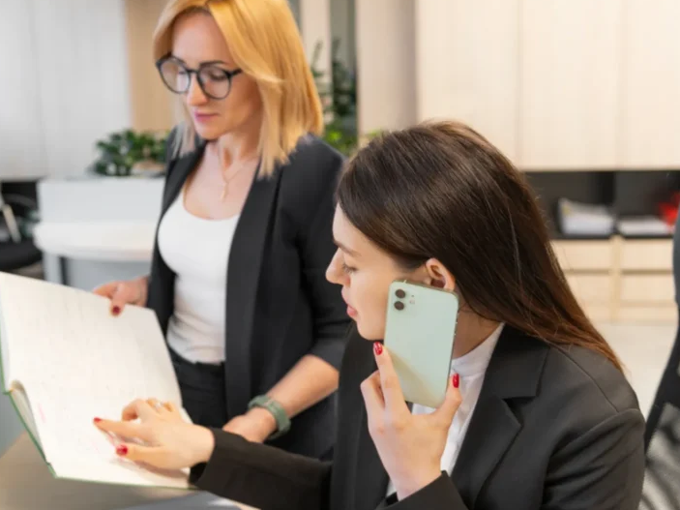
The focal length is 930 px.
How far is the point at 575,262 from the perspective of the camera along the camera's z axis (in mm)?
4992

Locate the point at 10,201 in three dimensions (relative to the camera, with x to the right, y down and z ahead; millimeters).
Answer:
(-1996, -323, 5534)

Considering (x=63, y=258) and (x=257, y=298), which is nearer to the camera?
(x=257, y=298)

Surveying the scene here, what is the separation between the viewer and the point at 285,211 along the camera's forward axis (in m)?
1.46

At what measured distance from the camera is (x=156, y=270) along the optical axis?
155 cm

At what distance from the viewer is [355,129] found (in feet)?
18.1

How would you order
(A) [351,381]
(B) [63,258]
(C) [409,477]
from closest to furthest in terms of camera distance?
(C) [409,477]
(A) [351,381]
(B) [63,258]

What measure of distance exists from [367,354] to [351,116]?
4.37 m

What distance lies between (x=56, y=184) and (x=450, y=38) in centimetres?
229

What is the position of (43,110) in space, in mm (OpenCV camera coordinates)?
(-1784, -867, 5507)

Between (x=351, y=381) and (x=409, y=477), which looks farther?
(x=351, y=381)

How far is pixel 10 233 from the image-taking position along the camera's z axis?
515 cm

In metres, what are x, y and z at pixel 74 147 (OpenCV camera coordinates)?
(-1.60, -0.65, 5.55)

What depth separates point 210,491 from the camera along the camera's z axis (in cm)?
120

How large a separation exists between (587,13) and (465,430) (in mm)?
4156

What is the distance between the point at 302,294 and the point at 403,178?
0.55 m

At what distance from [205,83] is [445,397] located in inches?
27.5

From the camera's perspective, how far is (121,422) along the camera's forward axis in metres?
1.15

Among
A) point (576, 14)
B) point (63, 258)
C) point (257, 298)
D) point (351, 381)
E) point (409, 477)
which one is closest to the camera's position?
point (409, 477)

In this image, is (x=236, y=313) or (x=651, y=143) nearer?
(x=236, y=313)

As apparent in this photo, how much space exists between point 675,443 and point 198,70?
86 cm

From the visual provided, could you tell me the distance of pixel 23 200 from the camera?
5.32 metres

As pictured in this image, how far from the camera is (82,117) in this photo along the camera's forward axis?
553cm
